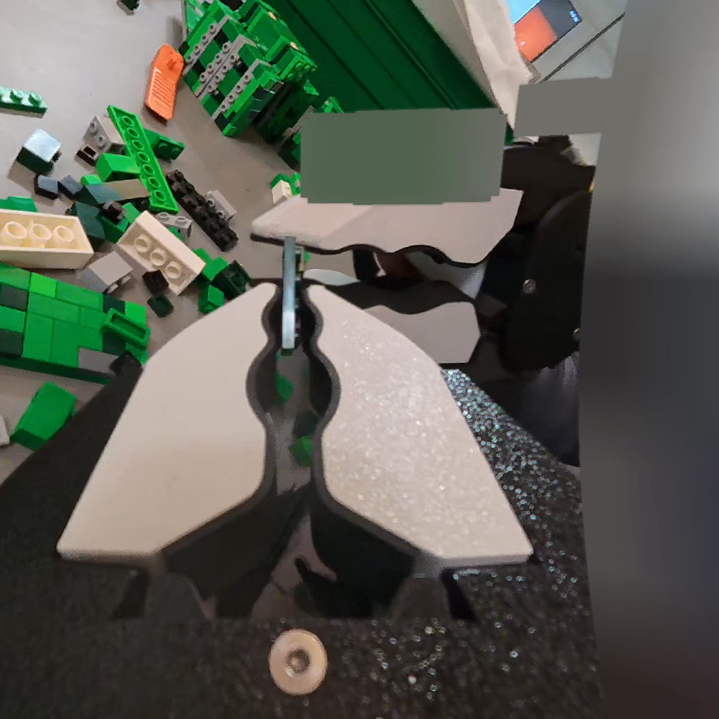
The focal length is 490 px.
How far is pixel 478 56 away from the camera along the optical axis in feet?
1.399

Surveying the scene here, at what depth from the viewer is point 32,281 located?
13.9cm

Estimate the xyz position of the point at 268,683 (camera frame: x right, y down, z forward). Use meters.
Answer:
(-0.010, 0.032, 0.050)

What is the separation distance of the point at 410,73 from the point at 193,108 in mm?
255

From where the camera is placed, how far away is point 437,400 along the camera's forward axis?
0.092 metres

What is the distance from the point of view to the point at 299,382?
234mm

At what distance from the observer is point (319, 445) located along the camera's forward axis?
0.080 meters

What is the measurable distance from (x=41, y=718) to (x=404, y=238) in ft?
0.460

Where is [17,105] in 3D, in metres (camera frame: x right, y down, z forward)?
(-0.138, -0.104, 0.171)

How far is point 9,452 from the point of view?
11.9 cm

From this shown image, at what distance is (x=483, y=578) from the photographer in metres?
0.067

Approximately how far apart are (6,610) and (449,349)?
0.517ft

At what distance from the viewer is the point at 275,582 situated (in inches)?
6.58
